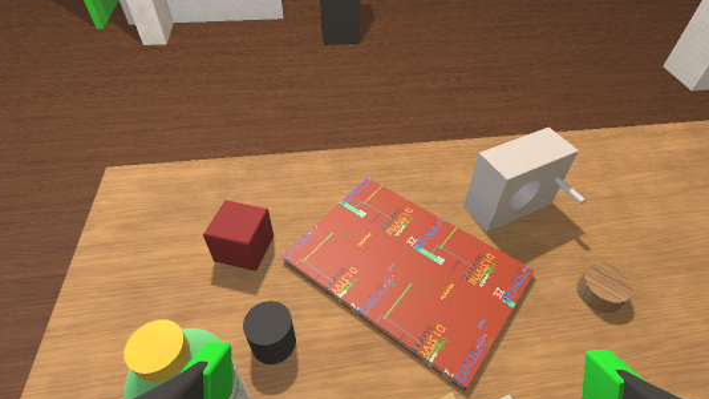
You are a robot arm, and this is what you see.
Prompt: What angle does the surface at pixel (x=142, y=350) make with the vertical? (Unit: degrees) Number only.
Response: 90

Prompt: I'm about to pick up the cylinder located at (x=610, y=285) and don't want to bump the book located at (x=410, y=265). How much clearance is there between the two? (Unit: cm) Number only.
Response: 4

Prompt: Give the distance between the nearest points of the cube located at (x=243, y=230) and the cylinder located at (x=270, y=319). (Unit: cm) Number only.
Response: 6

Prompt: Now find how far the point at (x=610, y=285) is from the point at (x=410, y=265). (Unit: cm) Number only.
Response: 19

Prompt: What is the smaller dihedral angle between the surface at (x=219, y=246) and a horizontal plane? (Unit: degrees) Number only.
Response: 90

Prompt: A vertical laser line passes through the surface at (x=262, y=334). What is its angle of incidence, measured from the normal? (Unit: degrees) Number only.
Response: 0

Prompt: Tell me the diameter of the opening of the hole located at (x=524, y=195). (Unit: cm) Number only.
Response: 4

